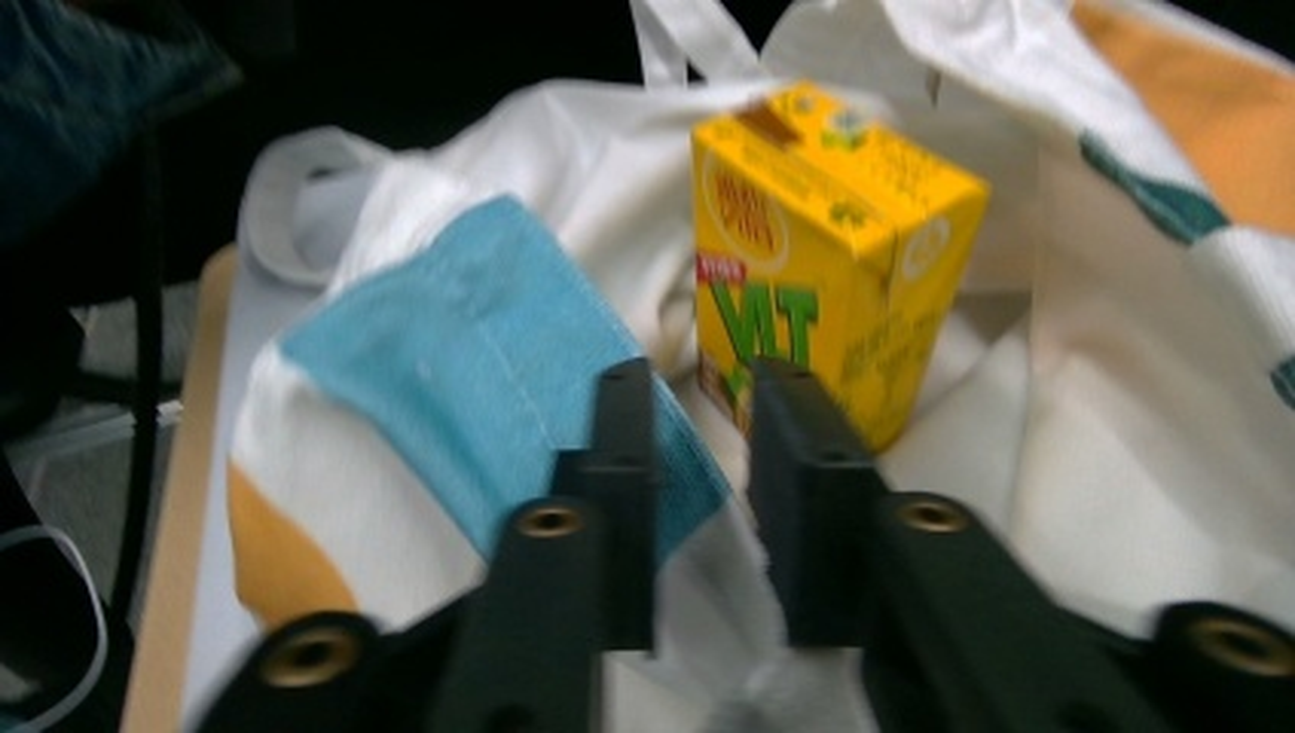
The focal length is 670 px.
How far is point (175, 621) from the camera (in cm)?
21.3
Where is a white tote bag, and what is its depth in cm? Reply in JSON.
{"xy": [1104, 426], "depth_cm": 18.3}
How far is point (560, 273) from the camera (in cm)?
16.7
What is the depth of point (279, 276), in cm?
29.7
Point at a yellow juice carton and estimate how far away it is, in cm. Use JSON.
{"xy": [838, 212], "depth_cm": 14.4}
